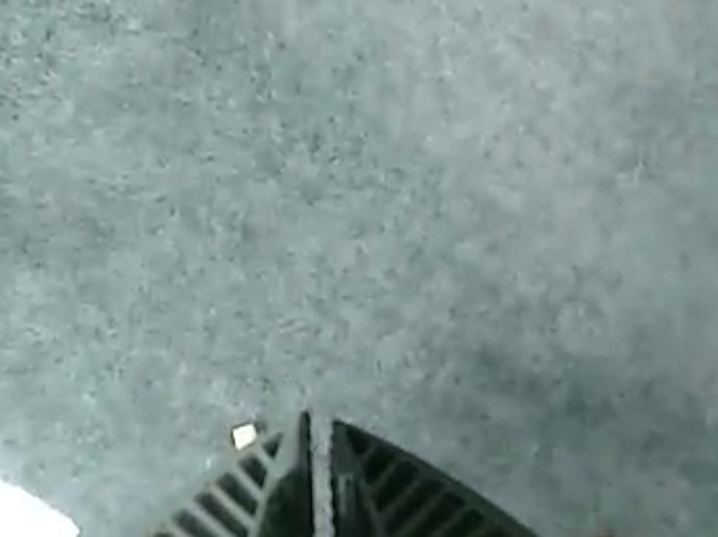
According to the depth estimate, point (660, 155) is 19.6 cm from the camera.
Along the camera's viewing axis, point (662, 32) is 19.8 cm out.
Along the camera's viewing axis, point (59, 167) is 18.7 cm out.
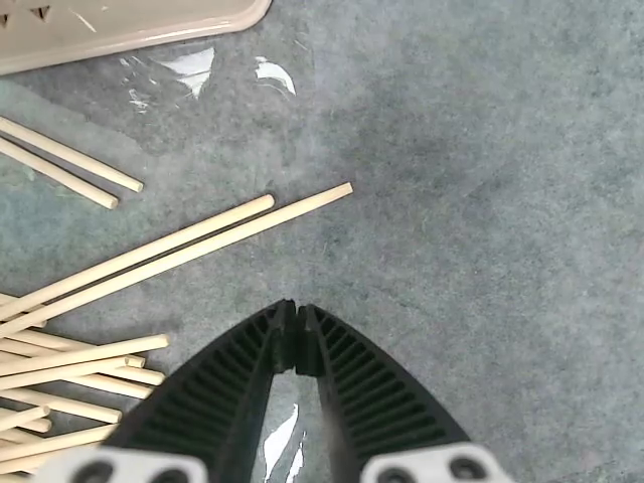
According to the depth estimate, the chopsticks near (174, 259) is 19.9 cm from the camera.
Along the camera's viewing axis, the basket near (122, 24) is 18.7 cm out.
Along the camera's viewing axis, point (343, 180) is 19.9 cm out.
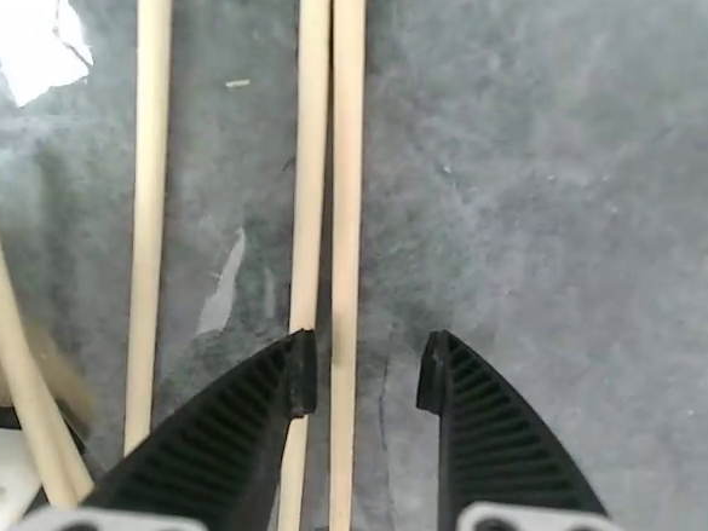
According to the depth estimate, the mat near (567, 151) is 11.2 cm from the camera.
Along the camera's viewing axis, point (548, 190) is 11.5 cm out.
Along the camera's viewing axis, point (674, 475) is 14.2 cm out.
